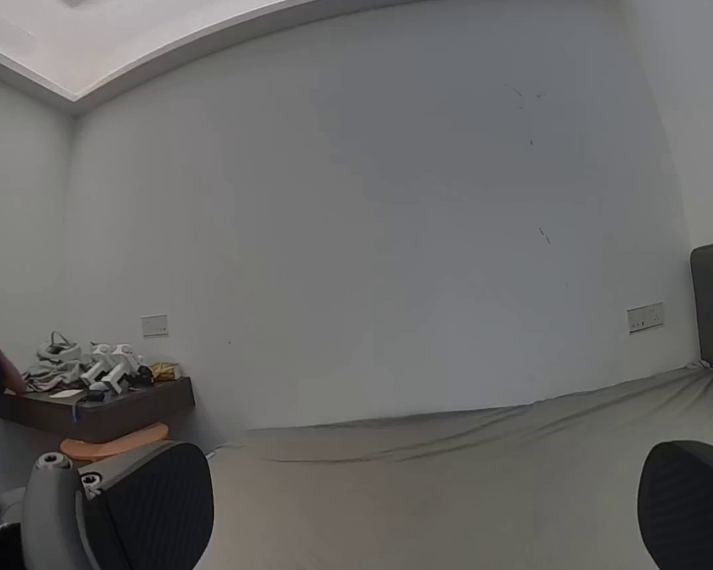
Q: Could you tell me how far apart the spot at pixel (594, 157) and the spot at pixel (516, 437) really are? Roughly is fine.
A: 4 feet
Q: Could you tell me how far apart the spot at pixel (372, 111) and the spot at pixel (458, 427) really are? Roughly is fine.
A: 4 feet
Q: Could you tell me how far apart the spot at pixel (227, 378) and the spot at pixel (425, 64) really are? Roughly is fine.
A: 5 feet
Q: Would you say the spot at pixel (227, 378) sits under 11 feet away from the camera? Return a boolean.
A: true
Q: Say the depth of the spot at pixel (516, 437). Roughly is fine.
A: 3 feet
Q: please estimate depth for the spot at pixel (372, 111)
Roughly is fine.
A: 5 feet
